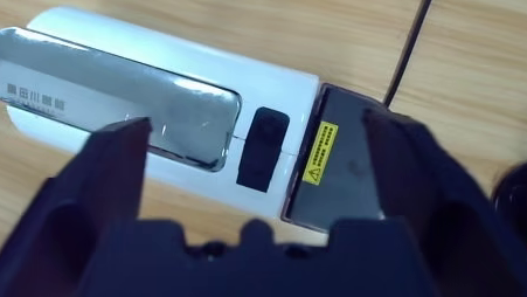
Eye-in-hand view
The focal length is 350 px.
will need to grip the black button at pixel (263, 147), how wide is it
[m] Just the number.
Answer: 0.021
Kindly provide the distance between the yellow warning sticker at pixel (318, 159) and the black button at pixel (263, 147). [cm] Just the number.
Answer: 6.6
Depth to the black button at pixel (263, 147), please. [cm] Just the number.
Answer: 19.8
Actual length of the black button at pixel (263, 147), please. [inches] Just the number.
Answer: 1.9
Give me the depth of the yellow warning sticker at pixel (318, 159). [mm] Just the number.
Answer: 249
